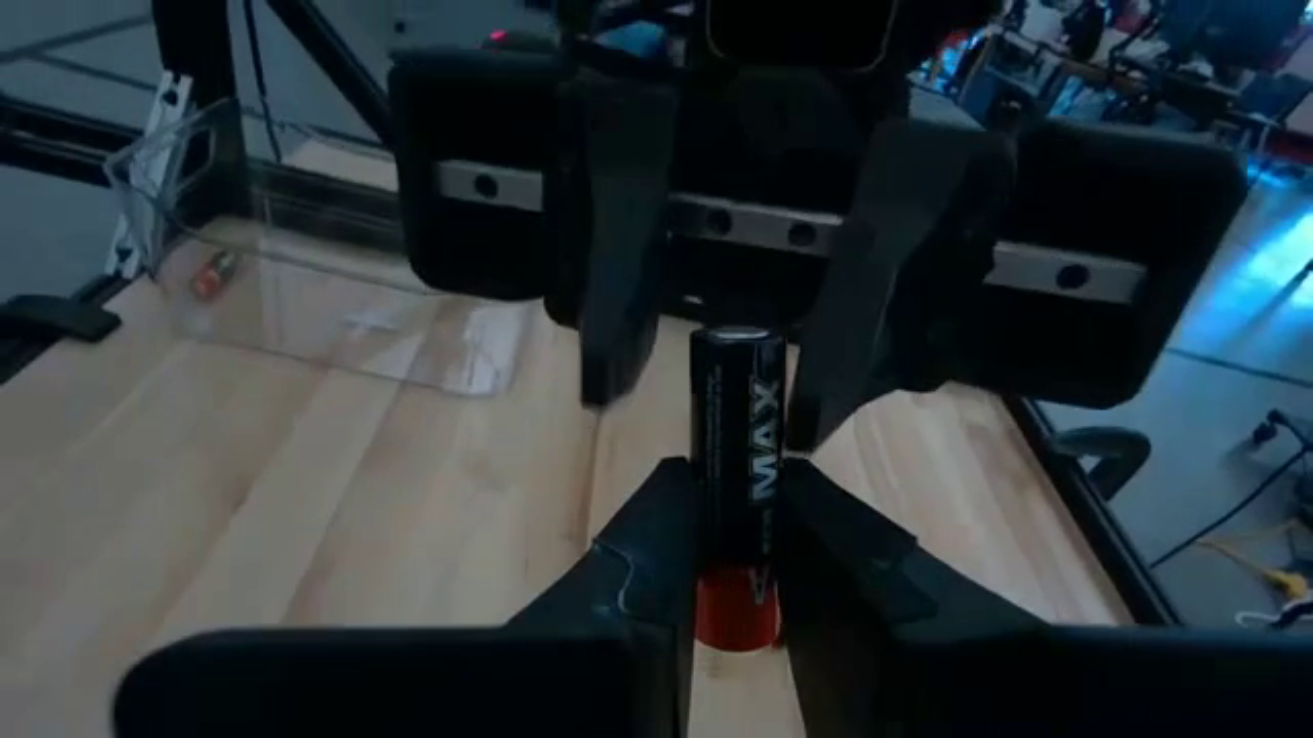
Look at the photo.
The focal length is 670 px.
To grasp the black battery, the gripper must open about 12 mm.
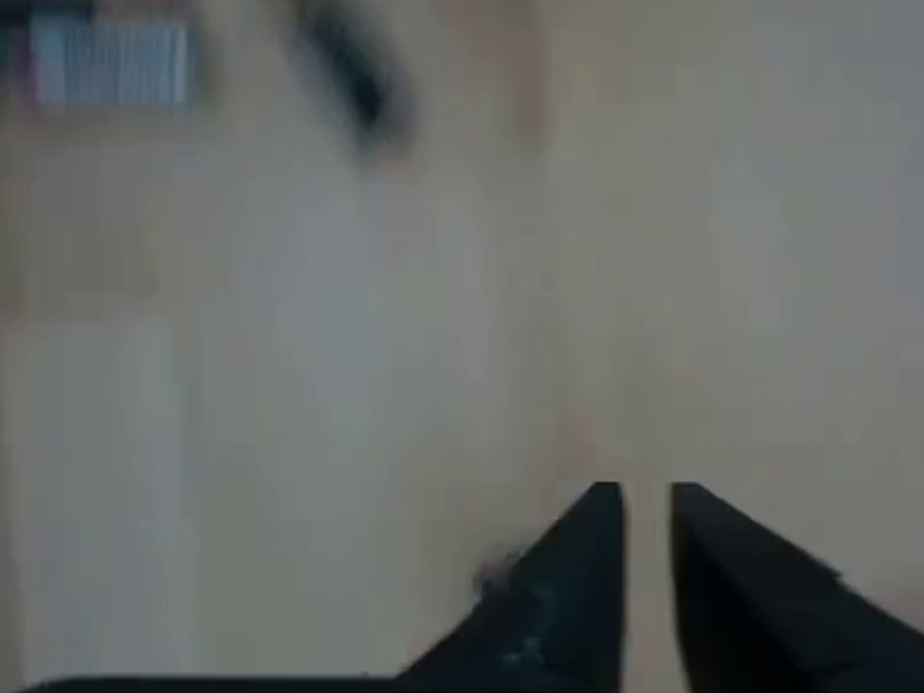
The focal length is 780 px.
To grasp the silvery battery, the gripper must open about 18 mm.
